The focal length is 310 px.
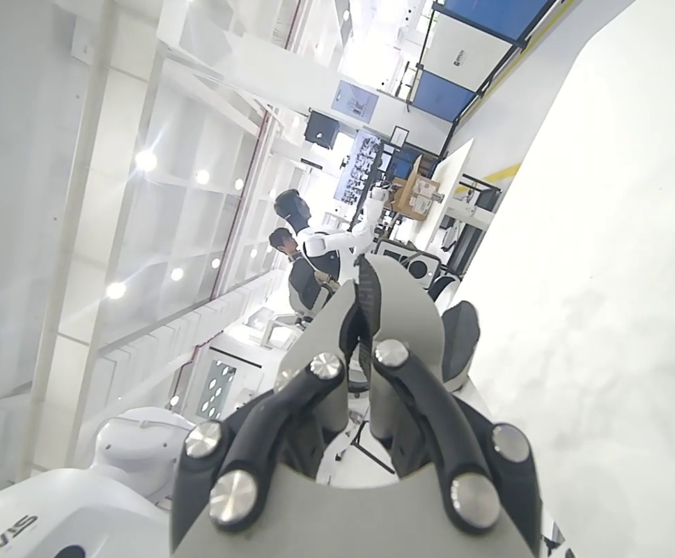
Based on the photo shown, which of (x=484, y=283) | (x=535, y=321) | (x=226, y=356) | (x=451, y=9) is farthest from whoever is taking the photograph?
(x=226, y=356)

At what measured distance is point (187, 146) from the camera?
391.7cm

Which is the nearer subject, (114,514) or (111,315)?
(114,514)

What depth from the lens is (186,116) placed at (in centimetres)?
374.6

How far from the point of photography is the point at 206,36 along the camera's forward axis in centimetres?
313.8

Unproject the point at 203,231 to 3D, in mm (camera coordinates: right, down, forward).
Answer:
(-1825, -662, 4679)

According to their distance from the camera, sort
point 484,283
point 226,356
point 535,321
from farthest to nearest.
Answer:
point 226,356
point 484,283
point 535,321

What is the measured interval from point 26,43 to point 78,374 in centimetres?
274.8

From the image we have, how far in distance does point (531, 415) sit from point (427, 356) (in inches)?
11.72

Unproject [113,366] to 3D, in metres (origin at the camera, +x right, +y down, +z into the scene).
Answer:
(-2.388, 0.958, 3.825)

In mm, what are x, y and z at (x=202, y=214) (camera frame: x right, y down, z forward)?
(-1776, -878, 4529)

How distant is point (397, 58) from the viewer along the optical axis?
4733 millimetres

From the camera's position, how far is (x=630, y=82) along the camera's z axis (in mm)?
310

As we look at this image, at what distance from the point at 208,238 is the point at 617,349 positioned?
198.97 inches

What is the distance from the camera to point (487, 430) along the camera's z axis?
70 millimetres

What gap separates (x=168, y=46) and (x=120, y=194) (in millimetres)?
1343

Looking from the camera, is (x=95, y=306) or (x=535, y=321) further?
(x=95, y=306)

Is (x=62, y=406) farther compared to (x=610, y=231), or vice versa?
(x=62, y=406)

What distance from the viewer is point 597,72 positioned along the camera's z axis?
386 millimetres

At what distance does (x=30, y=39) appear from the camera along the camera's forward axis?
2547 mm

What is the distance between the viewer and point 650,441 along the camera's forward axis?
0.180 meters

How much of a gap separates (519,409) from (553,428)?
0.186 ft

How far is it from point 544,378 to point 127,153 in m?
3.610
